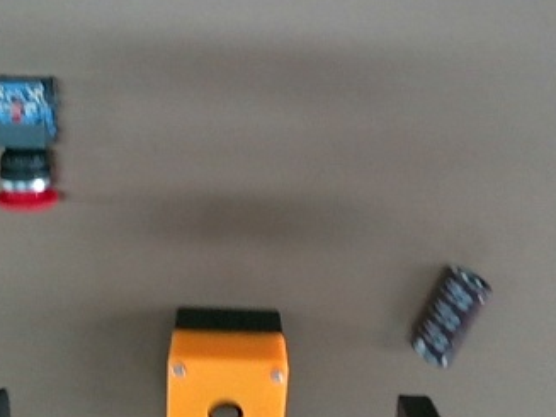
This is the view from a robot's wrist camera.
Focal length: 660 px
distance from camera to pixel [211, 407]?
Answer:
41.0 centimeters
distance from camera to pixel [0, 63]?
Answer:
38.4 centimeters
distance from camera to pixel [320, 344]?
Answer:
47.0 centimeters
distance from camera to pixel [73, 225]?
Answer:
42.5 centimeters
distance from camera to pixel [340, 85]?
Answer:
40.3 centimeters
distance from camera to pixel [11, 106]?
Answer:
36.6 centimeters
